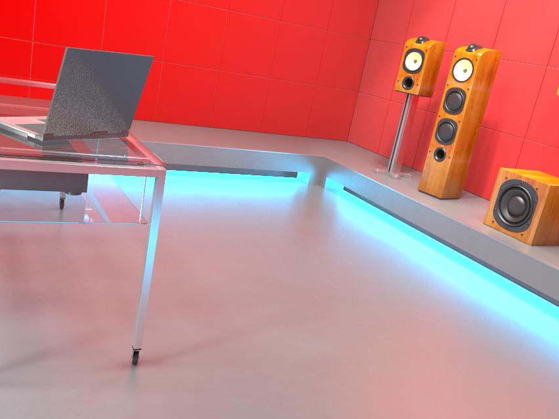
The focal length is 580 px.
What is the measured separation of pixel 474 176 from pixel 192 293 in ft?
9.16

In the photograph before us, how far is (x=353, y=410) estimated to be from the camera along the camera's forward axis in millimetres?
1914

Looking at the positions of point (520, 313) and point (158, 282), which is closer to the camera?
point (158, 282)

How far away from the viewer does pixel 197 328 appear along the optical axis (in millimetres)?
2224

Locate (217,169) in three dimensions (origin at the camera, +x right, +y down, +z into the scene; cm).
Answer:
(-50, -32, 464)

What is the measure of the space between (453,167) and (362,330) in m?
1.93

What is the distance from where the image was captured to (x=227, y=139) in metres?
4.75

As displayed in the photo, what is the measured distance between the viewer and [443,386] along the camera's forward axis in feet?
7.14

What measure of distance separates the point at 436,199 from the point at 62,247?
2.52m

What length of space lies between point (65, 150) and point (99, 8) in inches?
124

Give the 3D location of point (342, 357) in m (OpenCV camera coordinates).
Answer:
(0.24, 0.56, 2.23)

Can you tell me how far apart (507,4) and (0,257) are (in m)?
3.77

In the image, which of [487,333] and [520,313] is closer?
[487,333]

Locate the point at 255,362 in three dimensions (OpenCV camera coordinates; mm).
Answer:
(-86, 543, 2073)

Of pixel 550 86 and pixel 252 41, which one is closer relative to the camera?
pixel 550 86

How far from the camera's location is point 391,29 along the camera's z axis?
535cm

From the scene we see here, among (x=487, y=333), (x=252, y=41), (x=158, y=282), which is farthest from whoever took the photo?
(x=252, y=41)

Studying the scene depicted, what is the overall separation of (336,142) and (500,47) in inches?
71.1

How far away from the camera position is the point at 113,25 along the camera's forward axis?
448cm

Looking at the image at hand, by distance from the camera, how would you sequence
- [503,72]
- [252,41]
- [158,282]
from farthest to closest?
[252,41], [503,72], [158,282]

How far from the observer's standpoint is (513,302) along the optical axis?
3.15 m

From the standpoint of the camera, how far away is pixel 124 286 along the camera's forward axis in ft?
8.01

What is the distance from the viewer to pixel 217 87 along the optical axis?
5054 mm
